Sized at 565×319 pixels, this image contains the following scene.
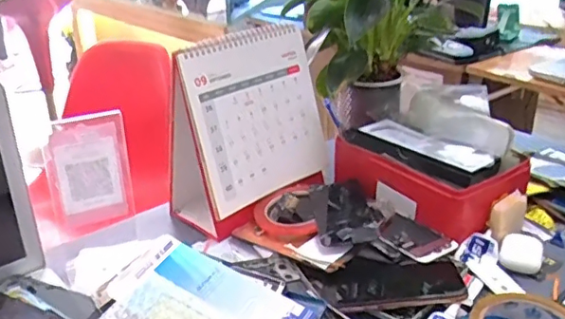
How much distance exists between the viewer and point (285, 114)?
75.3 centimetres

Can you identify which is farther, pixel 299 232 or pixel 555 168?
pixel 555 168

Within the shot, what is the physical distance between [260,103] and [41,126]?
2.182 meters

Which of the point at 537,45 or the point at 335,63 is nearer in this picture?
the point at 335,63

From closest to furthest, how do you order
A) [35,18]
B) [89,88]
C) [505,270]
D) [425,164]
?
1. [505,270]
2. [425,164]
3. [89,88]
4. [35,18]

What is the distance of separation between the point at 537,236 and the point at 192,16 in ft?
6.995

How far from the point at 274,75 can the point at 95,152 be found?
0.877 ft

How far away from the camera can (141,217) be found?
725 mm

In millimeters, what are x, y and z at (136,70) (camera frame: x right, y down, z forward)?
(-374, -228, 1452)

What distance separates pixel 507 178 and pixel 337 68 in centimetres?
29.5

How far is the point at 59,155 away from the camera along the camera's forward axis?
1.860 feet

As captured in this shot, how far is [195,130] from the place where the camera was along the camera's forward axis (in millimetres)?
658

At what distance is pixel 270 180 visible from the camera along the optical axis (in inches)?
28.80

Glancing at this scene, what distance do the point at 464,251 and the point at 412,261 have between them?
73mm

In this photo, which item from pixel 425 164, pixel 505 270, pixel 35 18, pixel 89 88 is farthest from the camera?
pixel 35 18

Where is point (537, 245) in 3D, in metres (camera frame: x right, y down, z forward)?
(0.293, 0.099, 0.650)

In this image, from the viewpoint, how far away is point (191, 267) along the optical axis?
553 mm

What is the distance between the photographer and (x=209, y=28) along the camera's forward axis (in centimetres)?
248.5

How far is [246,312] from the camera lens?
0.501 m

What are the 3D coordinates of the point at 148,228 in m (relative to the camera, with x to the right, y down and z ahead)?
(-0.171, 0.087, 0.719)

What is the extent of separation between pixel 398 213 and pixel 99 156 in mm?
365

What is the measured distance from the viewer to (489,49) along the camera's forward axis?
5.069ft

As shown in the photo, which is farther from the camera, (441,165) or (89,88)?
(89,88)
